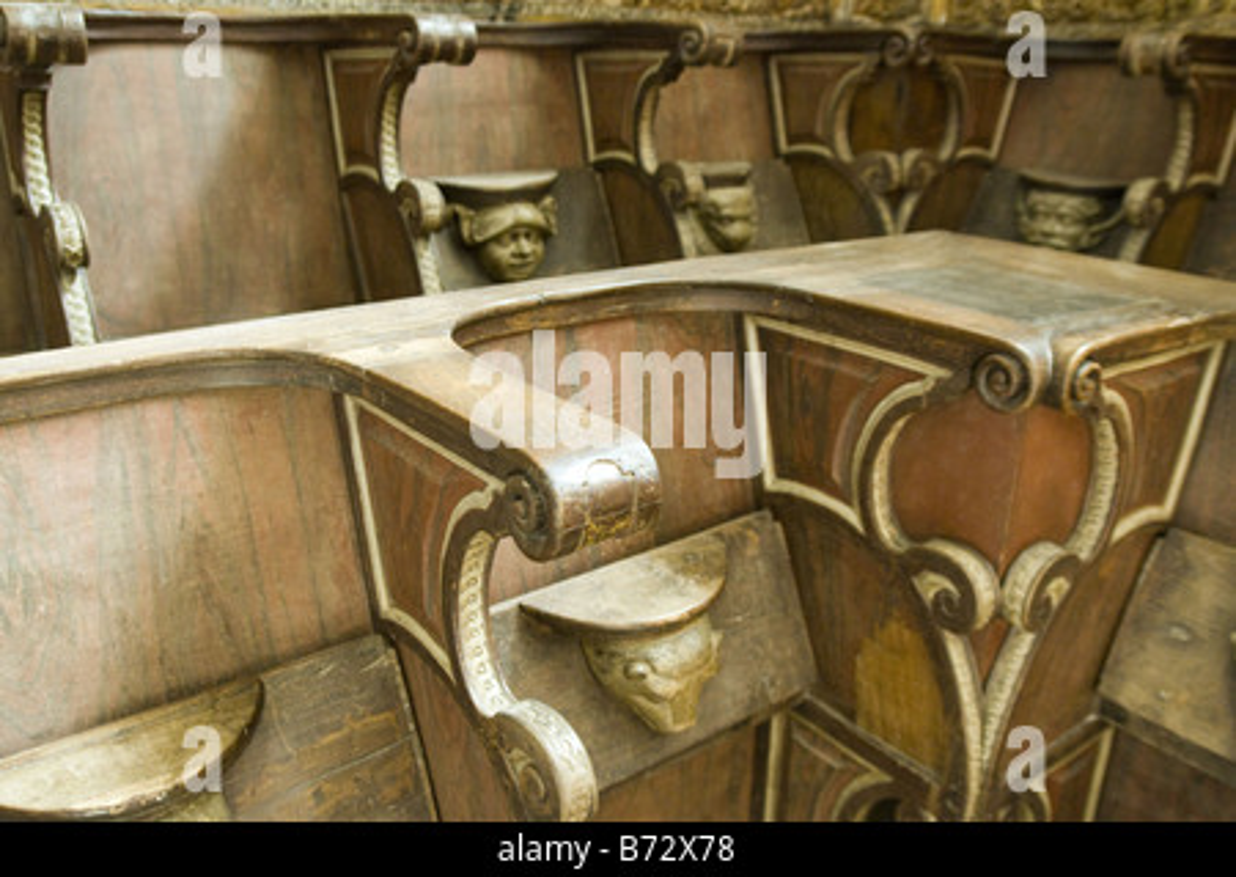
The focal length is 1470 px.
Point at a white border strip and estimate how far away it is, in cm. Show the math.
Position in the image: (1185, 441)
Opposite edges: (1149, 523), (1201, 345)
Apparent size = sqrt((1201 - 1149)^2 + (523 - 345)^2) = 185 px
Real size ≈ 28.3 cm
Distance from the camera = focal length * real size / apparent size = 1470 * 28.3 / 185 = 224.9 cm
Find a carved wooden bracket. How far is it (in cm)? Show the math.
Position in the image: (468, 551)
Opposite edges: (457, 347), (534, 815)
Apparent size = sqrt((534 - 457)^2 + (815 - 347)^2) = 474 px
Real size ≈ 56.4 cm
Distance from the camera = focal length * real size / apparent size = 1470 * 56.4 / 474 = 174.9 cm
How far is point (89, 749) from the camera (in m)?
1.834
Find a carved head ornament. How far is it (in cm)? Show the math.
Position in the image: (504, 221)
Opposite edges: (471, 180), (539, 265)
Apparent size = sqrt((539 - 471)^2 + (265 - 180)^2) = 109 px
Real size ≈ 19.8 cm
Distance from the camera = focal length * real size / apparent size = 1470 * 19.8 / 109 = 267.0 cm
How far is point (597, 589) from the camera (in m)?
2.099
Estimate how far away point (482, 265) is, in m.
2.681
